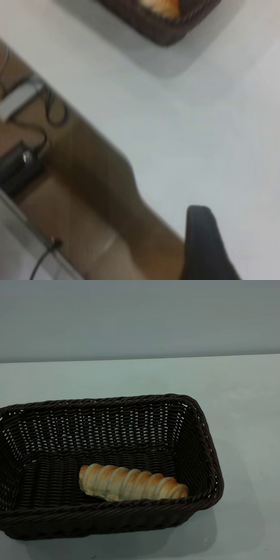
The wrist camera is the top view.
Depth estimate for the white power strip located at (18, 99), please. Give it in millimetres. Close to 1377mm.
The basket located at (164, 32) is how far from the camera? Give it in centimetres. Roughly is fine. It's about 41cm away.
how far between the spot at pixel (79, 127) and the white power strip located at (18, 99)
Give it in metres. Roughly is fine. Roughly 0.26m.
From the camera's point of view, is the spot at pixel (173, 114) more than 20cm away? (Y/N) Y
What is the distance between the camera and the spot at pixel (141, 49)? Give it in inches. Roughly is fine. 19in, roughly.
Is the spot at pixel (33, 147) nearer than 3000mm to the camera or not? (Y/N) Y
